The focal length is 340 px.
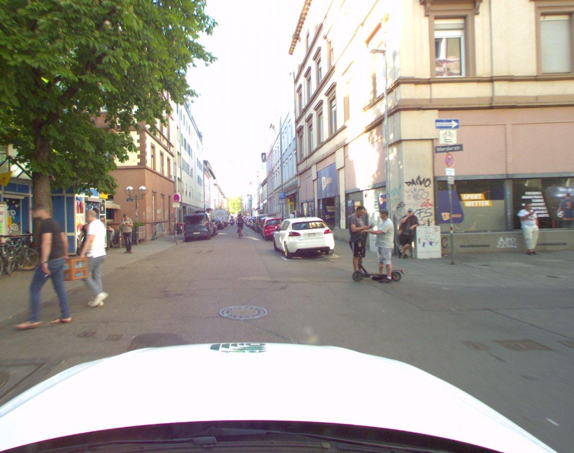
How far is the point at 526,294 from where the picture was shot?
7050 mm

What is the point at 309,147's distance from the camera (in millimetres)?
25932

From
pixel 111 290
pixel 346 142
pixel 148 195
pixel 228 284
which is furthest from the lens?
pixel 148 195

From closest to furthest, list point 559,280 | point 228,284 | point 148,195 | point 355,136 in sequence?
point 228,284 → point 559,280 → point 355,136 → point 148,195

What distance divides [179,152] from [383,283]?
108ft

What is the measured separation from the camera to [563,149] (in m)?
12.9

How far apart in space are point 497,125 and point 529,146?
1.28 metres

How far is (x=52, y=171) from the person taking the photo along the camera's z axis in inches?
382

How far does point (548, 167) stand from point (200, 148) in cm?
5175

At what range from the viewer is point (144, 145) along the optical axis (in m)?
21.7

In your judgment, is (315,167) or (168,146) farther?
(168,146)

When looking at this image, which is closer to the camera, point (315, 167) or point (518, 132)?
point (518, 132)

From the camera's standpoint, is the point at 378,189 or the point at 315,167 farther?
the point at 315,167

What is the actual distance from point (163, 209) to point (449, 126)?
2306cm

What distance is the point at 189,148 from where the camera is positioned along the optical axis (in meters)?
44.4

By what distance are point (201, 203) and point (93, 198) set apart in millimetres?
44890

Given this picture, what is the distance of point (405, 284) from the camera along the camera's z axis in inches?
313

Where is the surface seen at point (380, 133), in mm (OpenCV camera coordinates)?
(3454, -3560, 13648)

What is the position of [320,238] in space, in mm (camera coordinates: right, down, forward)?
(1071, 422, 12592)

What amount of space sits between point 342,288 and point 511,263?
19.6ft

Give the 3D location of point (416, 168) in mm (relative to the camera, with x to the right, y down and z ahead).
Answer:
(4232, -1937, 12248)

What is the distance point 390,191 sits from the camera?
13.2 metres

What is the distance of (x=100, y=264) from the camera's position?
18.6ft
